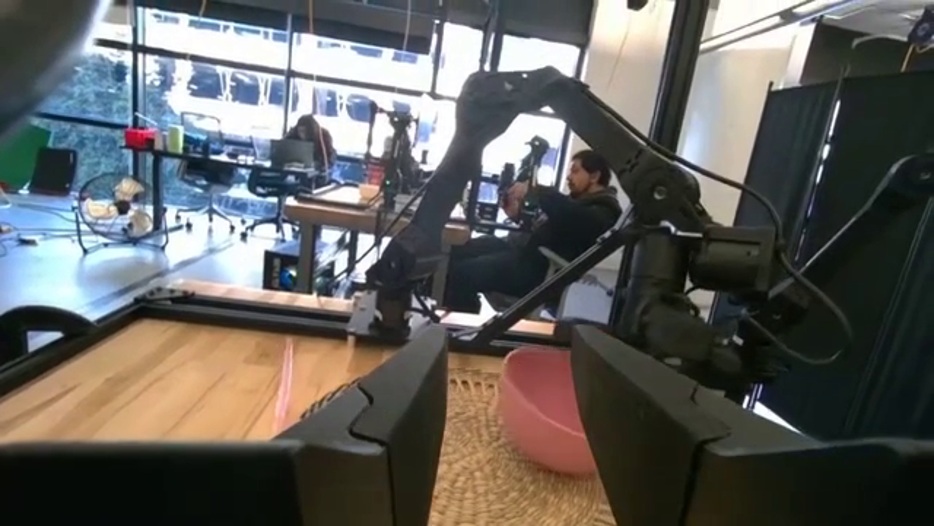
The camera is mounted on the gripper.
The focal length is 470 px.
Horizontal and vertical move so the jaws point at the pink bowl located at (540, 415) (centimeters)? Format: JSON Count left and down as positive. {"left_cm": -5.1, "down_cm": 20.9}
Along the gripper's pointing direction, would the pink bowl lie beyond a 40 centimetres advance? Format: JSON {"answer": false}
